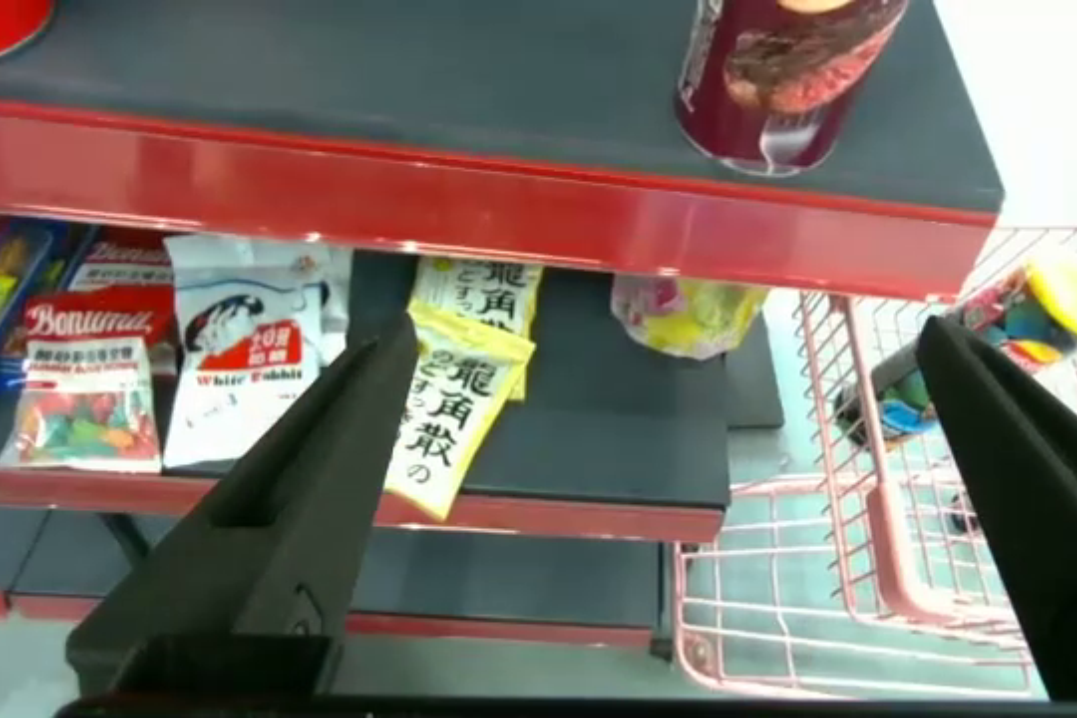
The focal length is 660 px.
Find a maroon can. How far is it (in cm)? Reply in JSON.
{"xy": [788, 72], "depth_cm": 20.8}
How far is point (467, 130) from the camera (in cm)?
23.7
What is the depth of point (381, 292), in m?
0.682
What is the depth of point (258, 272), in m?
0.619
